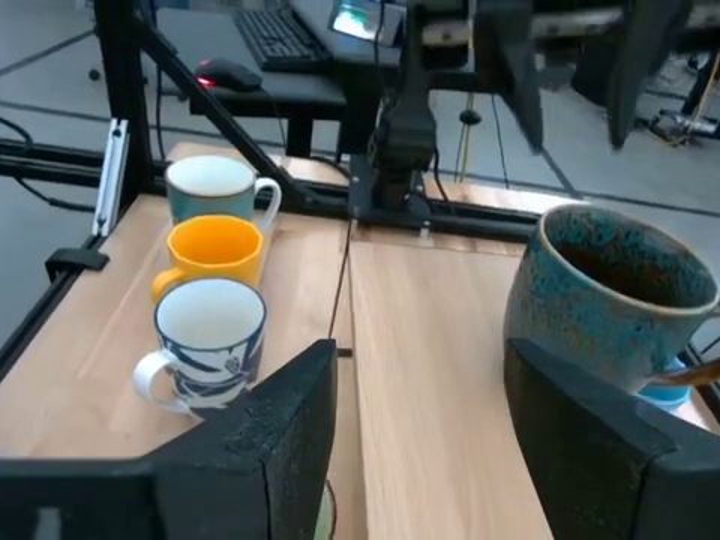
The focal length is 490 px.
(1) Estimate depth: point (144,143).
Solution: 66.8 cm
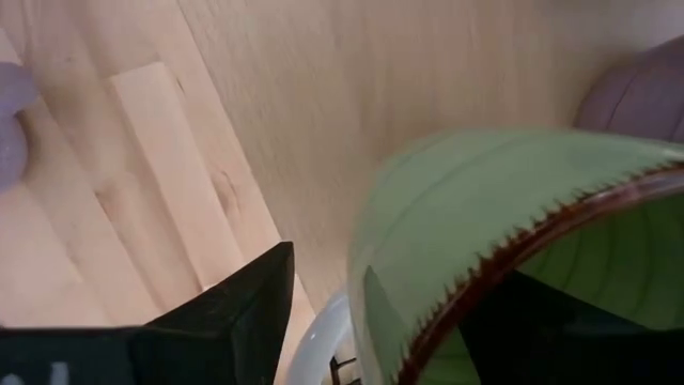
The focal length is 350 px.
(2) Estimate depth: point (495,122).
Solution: 14.8 cm
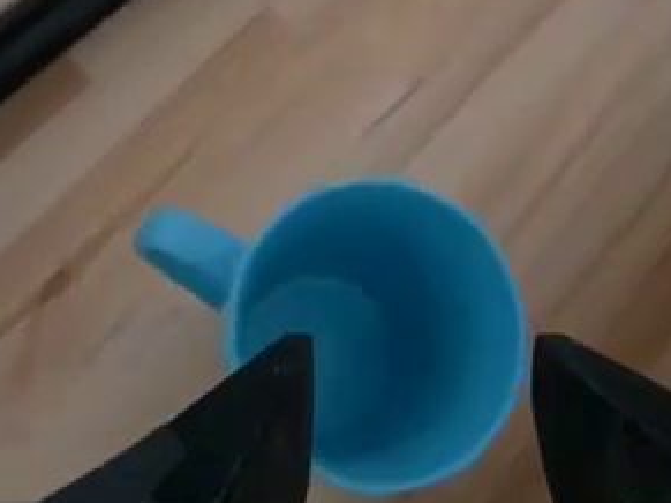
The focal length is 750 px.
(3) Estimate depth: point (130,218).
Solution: 29.0 cm
